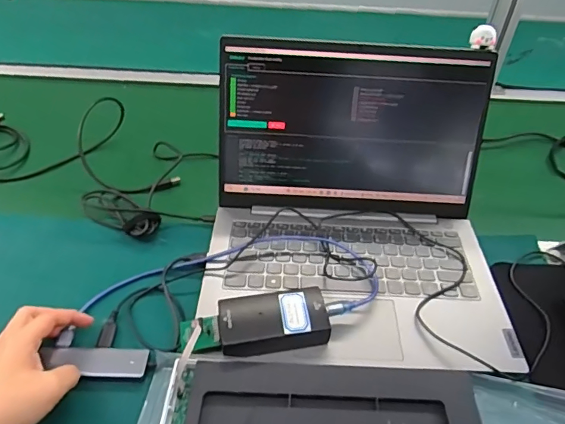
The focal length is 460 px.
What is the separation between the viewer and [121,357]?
17.11 inches

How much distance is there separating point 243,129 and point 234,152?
1.20 inches

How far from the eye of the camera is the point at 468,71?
540 mm

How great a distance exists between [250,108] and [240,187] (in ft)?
0.332

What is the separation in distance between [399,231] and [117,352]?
1.151 ft

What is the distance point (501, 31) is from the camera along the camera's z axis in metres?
0.810

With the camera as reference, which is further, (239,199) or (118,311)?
(239,199)

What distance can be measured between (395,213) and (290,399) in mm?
294

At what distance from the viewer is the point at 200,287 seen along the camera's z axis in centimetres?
49.4

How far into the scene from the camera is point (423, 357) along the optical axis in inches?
17.58

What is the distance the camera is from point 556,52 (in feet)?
3.582

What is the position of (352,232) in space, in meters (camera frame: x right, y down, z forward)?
(0.087, 0.026, 0.569)

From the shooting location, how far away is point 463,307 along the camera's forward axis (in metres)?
0.495

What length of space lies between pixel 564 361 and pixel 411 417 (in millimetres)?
201

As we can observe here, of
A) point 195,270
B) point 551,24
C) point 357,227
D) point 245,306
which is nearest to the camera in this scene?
point 245,306

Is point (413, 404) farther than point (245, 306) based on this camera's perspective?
No

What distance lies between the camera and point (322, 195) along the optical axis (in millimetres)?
594

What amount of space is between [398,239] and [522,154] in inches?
14.81

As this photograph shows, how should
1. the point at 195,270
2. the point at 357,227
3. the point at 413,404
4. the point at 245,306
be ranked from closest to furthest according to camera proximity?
the point at 413,404
the point at 245,306
the point at 195,270
the point at 357,227

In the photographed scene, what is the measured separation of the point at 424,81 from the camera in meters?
0.546

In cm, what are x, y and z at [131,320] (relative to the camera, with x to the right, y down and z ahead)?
(-15.6, 11.1, 47.6)

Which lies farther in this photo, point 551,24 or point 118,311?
point 551,24

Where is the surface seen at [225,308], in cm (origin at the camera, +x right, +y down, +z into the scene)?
(-5.5, 9.3, 44.4)
